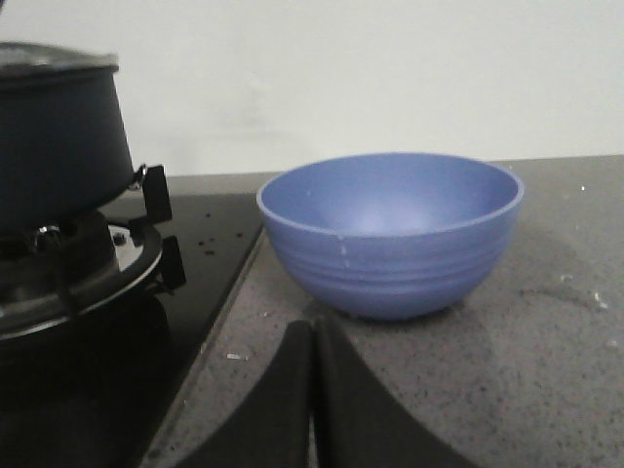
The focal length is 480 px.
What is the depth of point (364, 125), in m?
0.564
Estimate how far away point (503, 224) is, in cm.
22.8
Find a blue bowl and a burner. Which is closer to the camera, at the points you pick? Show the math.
Blue bowl: at (388, 236), depth ≈ 21.6 cm
Burner: at (46, 278), depth ≈ 30.3 cm
Comparison: 21.6 < 30.3
Closer to the camera: blue bowl
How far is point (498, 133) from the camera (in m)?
0.563
